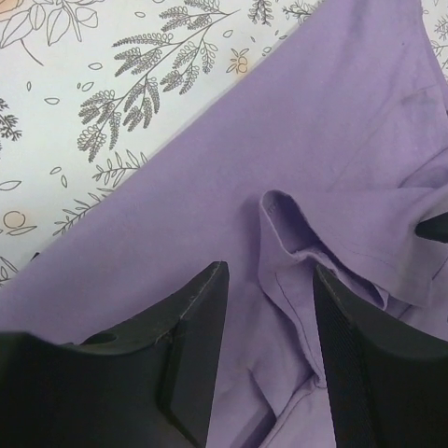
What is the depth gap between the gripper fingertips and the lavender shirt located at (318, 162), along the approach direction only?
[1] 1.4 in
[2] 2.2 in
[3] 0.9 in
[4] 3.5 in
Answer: 4
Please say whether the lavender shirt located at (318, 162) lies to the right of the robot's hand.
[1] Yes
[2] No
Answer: 1
